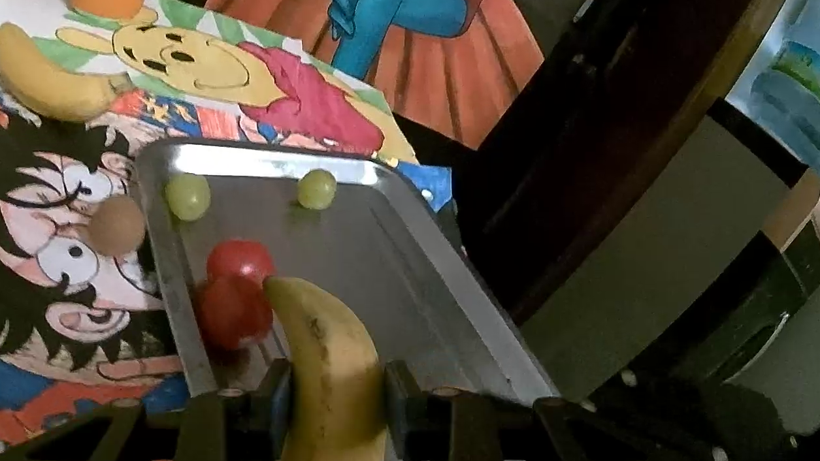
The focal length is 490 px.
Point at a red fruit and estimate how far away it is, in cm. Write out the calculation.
Pixel: (233, 310)
Edges: (221, 276), (245, 347)
Size in the image = √((245 − 221)² + (347 − 276)²) = 75 px
Physical size ≈ 3.1 cm
Depth = focal length × physical size / size in the image = 490 × 3.1 / 75 = 20.3 cm
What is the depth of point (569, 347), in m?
0.783
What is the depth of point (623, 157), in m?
0.750
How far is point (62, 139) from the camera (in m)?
0.248
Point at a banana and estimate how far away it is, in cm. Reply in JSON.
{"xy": [48, 89], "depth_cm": 23.8}
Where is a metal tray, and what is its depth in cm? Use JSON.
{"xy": [378, 251], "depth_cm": 30.7}
